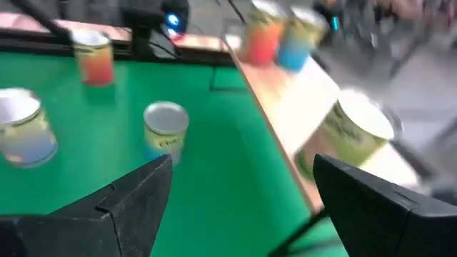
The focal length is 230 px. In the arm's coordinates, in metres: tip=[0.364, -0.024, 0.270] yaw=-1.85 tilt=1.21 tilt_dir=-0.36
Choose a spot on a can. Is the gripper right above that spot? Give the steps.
Can: pixel (27, 138)
Going straight down, the gripper lands: below the picture
Gap right in the picture ≈ -0.251 m
Gap up in the picture ≈ 0.159 m
Picture right, in the arm's axes = (cos(yaw), sin(yaw)) = (cos(-1.85), sin(-1.85)) = (-0.276, -0.961)
Picture up, in the arm's axes = (-sin(yaw), cos(yaw)) = (0.961, -0.276)
Move = gap right × picture right + gap up × picture up = -0.251 × (-0.276, -0.961) + 0.159 × (0.961, -0.276) = (0.222, 0.197) m
Target = tip + move = (0.364, -0.024) + (0.222, 0.197) = (0.586, 0.173) m
Length of the move = √(0.222² + 0.197²) = 0.297 m
Lined up (within 0.02 m)? 0.297 ≥ 0.02, so no
